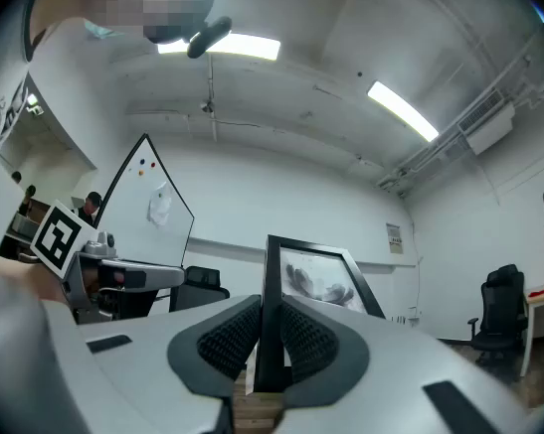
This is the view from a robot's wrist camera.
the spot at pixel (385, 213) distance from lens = 2.3 metres
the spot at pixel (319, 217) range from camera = 2.0 metres
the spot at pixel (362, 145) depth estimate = 2.0 metres
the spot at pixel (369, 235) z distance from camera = 2.0 metres
